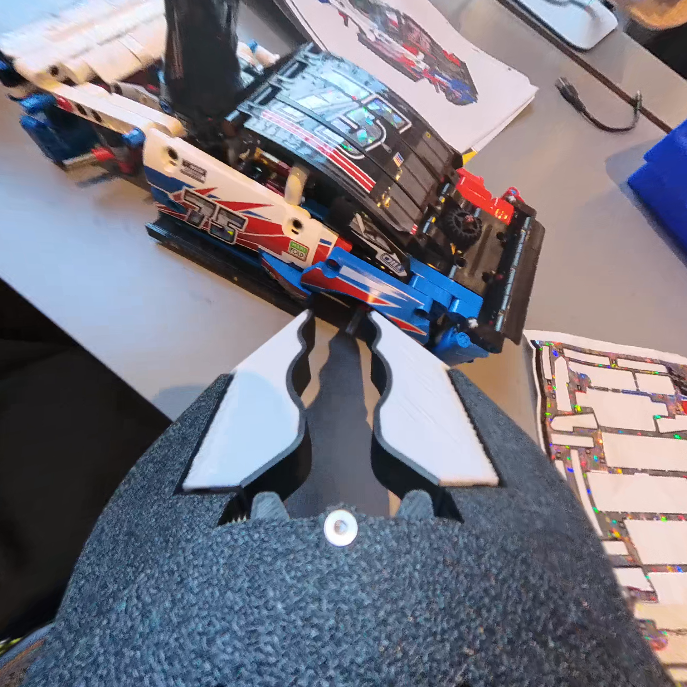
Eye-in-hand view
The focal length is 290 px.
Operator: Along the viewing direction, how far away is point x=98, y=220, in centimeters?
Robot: Approximately 16.2 cm.
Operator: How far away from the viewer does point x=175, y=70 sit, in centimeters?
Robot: Approximately 12.0 cm.
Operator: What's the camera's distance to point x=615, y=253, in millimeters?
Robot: Approximately 259 mm.
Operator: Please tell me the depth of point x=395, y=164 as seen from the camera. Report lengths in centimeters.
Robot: Approximately 13.3 cm.
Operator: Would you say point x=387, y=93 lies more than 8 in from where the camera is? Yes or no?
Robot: No.
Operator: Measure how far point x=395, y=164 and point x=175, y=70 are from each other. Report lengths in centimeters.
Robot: Approximately 10.0 cm.
